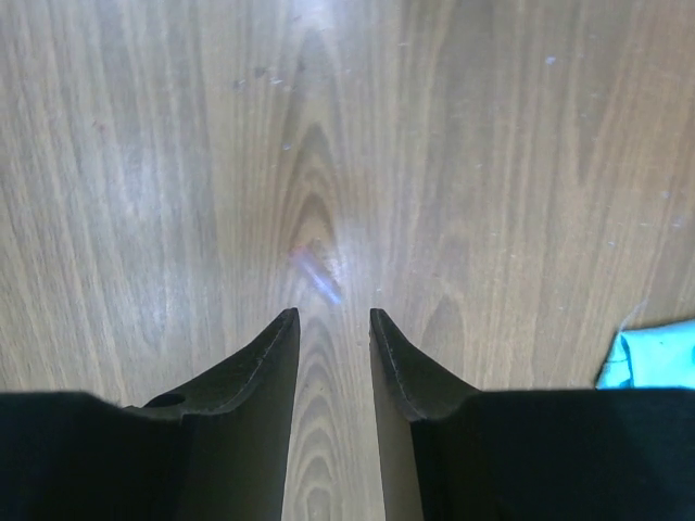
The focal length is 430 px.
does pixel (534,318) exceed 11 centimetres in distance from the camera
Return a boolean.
true
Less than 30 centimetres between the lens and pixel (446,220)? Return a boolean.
true
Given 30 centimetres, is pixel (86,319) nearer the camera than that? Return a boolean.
true
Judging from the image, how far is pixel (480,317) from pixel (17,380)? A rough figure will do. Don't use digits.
twenty-three centimetres
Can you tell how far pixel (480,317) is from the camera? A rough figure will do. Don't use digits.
twenty-three centimetres
